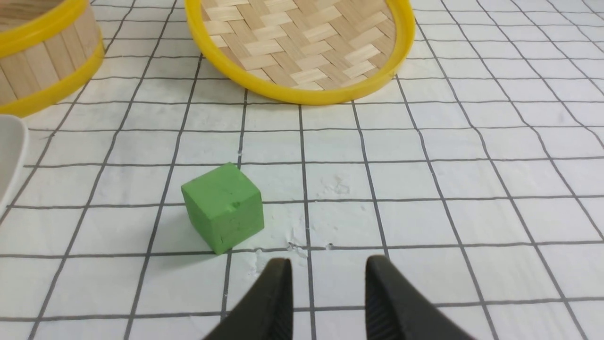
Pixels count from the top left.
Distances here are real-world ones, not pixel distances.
<question>Calculate the distance from pixel <149, 208> to pixel <174, 251>.</question>
<answer>About 0.043 m.</answer>
<question>Next: pixel <441, 58> or pixel <149, 208>, which is closer to the camera?</question>
<answer>Pixel <149, 208>.</answer>
<question>Work out how much farther pixel <313, 91> lies from the camera than pixel <174, 251> does.</question>
<answer>About 0.112 m.</answer>
<question>How much further from the lens than pixel <76, 265> is pixel <203, 114>?</question>
<answer>About 0.113 m.</answer>
